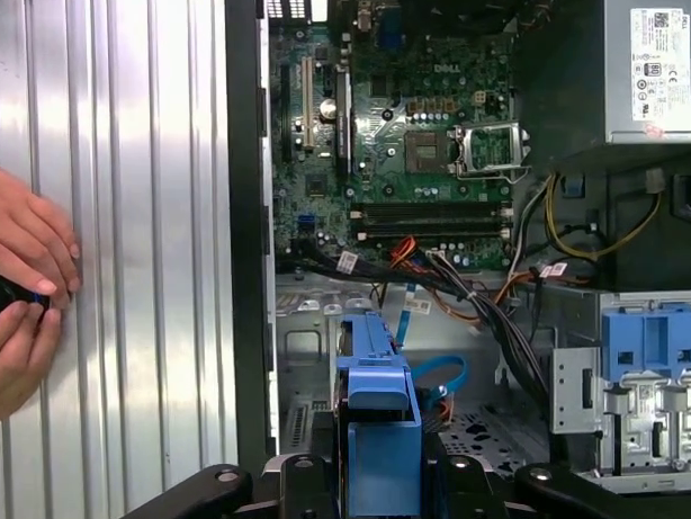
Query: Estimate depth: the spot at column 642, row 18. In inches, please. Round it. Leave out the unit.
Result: 12
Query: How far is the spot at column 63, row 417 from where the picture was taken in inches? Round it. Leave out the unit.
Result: 18
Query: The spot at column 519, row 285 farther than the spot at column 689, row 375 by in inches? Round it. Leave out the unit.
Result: 5
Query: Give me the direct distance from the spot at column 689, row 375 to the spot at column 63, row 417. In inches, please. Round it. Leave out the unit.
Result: 22
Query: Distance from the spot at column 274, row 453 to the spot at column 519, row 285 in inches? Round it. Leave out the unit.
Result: 11
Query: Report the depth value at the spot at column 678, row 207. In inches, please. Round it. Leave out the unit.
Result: 13
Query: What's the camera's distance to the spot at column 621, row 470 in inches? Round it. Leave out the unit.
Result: 12
